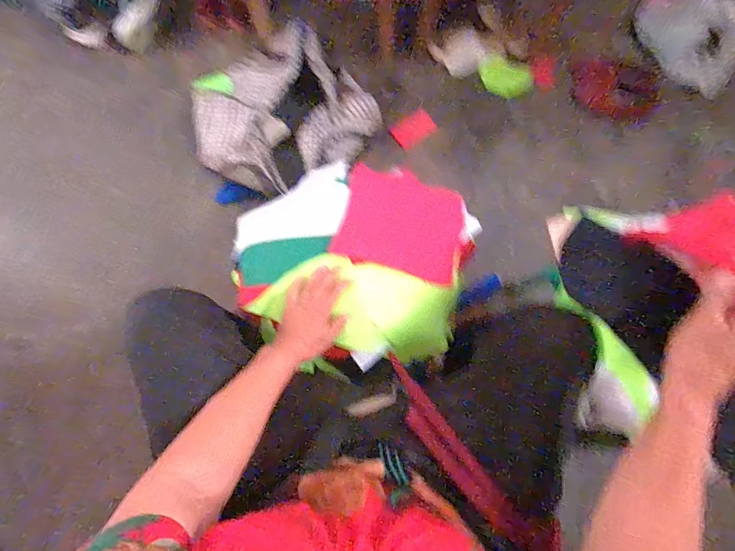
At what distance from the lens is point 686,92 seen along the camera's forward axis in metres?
0.996

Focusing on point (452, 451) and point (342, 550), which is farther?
point (452, 451)

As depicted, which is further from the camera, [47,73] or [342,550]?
[47,73]

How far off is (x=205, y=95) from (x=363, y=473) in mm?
1085

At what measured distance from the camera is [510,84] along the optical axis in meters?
1.180

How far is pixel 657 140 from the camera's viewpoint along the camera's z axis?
101.4 cm

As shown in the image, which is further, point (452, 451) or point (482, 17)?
point (482, 17)

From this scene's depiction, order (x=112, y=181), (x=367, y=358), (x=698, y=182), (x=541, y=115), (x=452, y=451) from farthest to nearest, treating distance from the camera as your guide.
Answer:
(x=541, y=115) → (x=112, y=181) → (x=698, y=182) → (x=367, y=358) → (x=452, y=451)

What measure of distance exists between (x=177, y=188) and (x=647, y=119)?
4.302 feet

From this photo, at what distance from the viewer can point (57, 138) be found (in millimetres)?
1052

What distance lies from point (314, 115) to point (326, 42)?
213 millimetres

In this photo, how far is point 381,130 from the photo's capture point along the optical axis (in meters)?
1.092

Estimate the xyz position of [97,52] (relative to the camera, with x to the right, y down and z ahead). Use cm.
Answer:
(-85.1, -70.2, 118.0)

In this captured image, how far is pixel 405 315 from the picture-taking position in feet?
2.022

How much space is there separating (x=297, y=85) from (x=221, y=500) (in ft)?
3.281

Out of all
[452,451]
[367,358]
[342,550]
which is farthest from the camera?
[367,358]

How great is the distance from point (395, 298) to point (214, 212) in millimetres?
634

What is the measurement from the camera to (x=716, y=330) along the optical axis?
32.3 cm

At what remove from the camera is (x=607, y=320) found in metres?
0.483

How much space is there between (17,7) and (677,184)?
210.0 centimetres

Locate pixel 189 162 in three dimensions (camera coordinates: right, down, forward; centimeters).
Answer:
(-49.4, -31.3, 103.7)

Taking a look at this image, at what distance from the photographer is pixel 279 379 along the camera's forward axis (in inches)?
19.75

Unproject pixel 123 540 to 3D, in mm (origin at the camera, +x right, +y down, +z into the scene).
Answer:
(-177, 192, 269)
